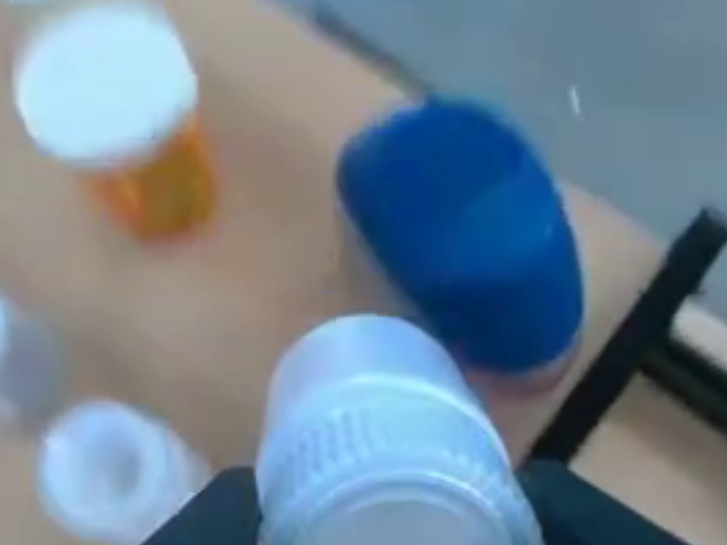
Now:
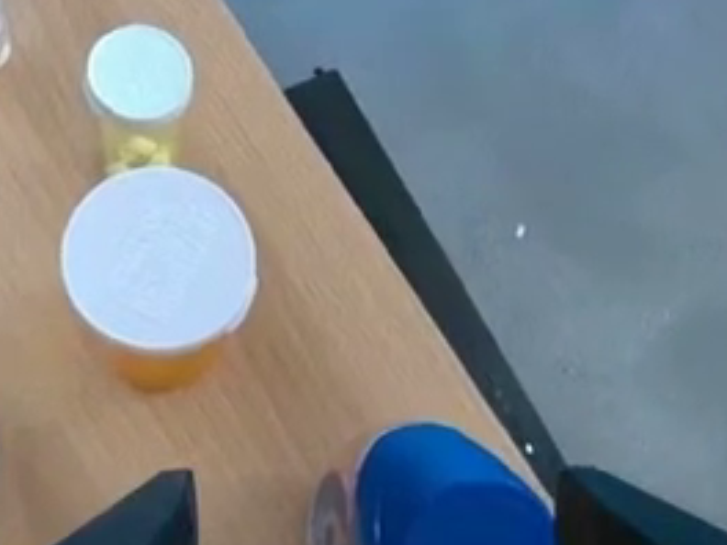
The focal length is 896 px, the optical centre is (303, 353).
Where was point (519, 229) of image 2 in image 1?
[572, 103]
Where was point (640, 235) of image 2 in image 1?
[696, 56]
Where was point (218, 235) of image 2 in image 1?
[147, 48]
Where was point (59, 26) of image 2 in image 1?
out of view
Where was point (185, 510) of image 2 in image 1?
on the gripper
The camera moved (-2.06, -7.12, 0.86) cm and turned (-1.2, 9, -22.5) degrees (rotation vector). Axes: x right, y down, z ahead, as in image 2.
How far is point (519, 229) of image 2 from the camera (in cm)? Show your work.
Same point in image 1: (572, 103)
Lens distortion: small
Corrected for the turn = (572, 103) rotated by (1.2, -9, 22.5) degrees = (504, 185)
Shift in y = 185 − 229 = -44 px
Pixels from centre = 185 − 353 = -168 px
Depth = (focal length × move down − pixels from centre × move ahead) / shift = (896 × (-7.12) − (-168) × 0.86) / (-44) = (-6379.52 − (-144.48)) / (-44) = -6235.04 / (-44) = 141.7 cm
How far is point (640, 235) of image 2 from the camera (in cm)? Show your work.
Same point in image 1: (696, 56)
Lens distortion: small
Corrected for the turn = (696, 56) rotated by (1.2, -9, 22.5) degrees = (623, 192)
Shift in y = 192 − 235 = -43 px
Pixels from centre = 192 − 353 = -161 px
Depth = (focal length × move down − pixels from centre × move ahead) / shift = (896 × (-7.12) − (-161) × 0.86) / (-43) = (-6379.52 − (-138.46)) / (-43) = -6241.06 / (-43) = 145.1 cm
